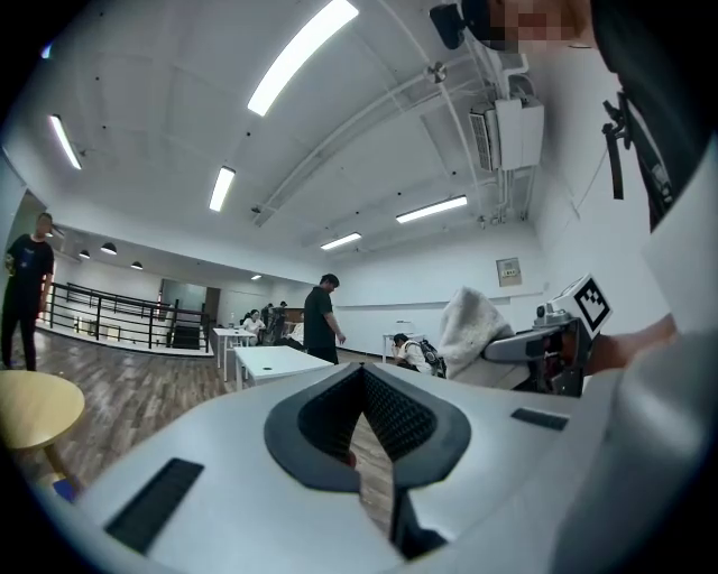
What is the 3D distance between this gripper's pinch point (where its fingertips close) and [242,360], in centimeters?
142.3

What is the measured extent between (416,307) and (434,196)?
2.52 meters

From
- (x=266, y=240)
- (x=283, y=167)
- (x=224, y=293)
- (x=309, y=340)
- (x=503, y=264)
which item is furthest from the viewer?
(x=224, y=293)

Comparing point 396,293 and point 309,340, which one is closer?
point 309,340

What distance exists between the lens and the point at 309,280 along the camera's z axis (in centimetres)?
513.8

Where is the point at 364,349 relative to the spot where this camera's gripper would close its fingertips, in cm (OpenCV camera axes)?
(11.1, 188.3, 470.9)

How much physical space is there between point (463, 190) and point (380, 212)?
1719 millimetres

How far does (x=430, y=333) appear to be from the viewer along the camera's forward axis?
3714mm

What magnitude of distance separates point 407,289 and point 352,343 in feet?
7.98

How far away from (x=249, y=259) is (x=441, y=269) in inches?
183.24

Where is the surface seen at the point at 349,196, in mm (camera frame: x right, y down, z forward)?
(-209, -1730, 3142)

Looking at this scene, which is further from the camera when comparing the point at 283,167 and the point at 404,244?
the point at 404,244

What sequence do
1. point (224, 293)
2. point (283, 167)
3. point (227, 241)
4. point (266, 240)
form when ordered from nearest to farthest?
point (283, 167)
point (227, 241)
point (266, 240)
point (224, 293)

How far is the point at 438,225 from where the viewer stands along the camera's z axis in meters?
3.53

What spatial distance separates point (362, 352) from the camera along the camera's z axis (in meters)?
4.82

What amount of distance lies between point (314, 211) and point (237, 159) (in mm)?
1884

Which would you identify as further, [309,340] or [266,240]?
[266,240]

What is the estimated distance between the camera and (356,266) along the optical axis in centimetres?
529.8

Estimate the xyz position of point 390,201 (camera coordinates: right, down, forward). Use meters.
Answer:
(0.619, -1.660, 3.176)

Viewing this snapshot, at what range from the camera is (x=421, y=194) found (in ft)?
9.47

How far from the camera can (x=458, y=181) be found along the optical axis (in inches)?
95.35

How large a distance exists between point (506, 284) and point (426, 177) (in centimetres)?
255.1

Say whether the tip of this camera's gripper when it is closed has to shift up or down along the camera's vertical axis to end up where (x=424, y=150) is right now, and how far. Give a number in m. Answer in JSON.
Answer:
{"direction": "up", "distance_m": 2.020}

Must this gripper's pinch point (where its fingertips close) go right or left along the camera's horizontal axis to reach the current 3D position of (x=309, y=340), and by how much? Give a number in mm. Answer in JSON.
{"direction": "left", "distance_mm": 619}

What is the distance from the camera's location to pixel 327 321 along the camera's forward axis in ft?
6.38

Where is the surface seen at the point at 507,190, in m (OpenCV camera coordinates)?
(2.431, -1.551, 2.055)

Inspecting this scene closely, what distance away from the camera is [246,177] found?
8.346 feet
